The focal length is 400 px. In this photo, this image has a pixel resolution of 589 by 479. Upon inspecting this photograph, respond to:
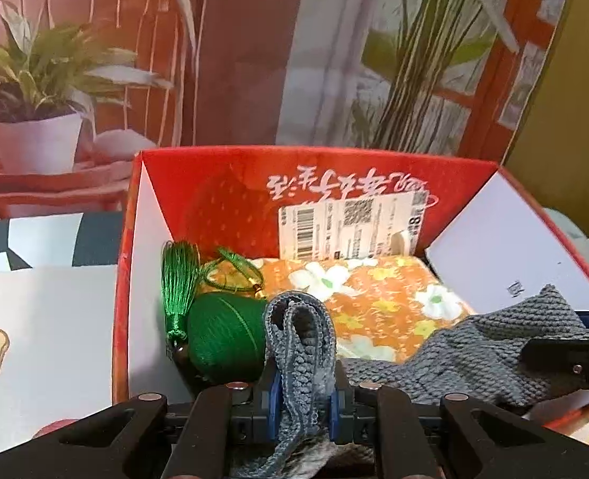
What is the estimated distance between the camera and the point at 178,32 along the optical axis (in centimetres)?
39.8

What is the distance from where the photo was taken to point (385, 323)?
0.260 metres

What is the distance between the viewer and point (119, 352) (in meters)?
0.140

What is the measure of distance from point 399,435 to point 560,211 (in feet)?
2.338

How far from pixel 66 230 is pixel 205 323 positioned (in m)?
0.263

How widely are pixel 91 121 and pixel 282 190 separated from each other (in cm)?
31.1

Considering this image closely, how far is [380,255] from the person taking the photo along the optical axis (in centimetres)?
36.1

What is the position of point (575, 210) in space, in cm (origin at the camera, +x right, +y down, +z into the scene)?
(51.0, -6.4, 59.0)

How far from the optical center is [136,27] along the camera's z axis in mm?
379

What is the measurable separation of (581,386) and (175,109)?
49.1 cm

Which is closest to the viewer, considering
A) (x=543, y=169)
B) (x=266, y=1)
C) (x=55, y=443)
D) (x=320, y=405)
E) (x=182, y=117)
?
(x=55, y=443)

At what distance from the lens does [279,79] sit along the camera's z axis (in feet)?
1.545

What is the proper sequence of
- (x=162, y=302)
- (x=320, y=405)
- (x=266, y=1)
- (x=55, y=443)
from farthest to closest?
1. (x=266, y=1)
2. (x=162, y=302)
3. (x=320, y=405)
4. (x=55, y=443)

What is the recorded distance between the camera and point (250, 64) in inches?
17.64

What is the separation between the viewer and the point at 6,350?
250mm

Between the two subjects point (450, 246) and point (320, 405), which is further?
point (450, 246)

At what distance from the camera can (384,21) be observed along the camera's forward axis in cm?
43.5

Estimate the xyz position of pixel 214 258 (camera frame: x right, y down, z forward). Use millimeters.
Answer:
(-65, 15, 316)

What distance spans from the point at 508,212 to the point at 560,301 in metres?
0.152

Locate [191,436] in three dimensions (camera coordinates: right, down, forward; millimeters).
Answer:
(-21, 40, 72)

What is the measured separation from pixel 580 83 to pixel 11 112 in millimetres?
818

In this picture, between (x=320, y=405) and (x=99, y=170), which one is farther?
(x=99, y=170)

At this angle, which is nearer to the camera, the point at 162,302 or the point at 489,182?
the point at 162,302
